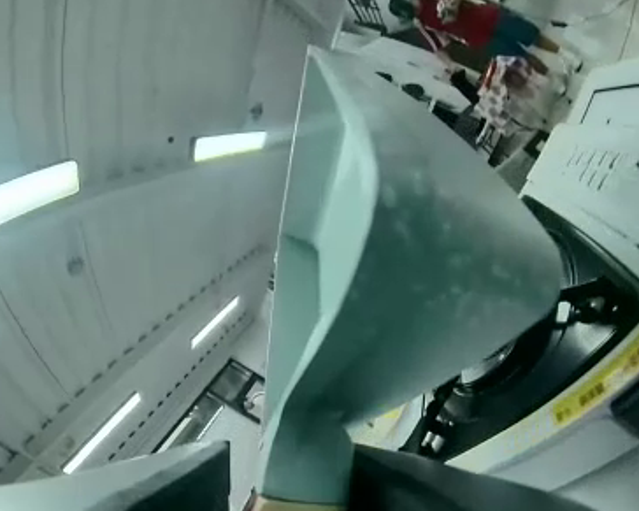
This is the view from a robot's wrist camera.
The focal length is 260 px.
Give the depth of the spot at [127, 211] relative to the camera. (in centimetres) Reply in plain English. The distance from the camera to the spot at [127, 211] is 187.1 centimetres.
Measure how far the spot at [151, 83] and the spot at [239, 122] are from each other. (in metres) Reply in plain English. The spot at [151, 83] and the spot at [239, 122] sit about 1.264 metres from each other.
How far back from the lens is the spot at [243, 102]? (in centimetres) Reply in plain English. The spot at [243, 102] lies at roughly 278.6 centimetres from the camera.
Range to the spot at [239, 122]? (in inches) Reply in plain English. Seen from the camera, the spot at [239, 122] lies at a depth of 113.0 inches.
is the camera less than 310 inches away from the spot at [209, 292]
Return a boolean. True
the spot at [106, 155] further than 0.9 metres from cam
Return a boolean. True
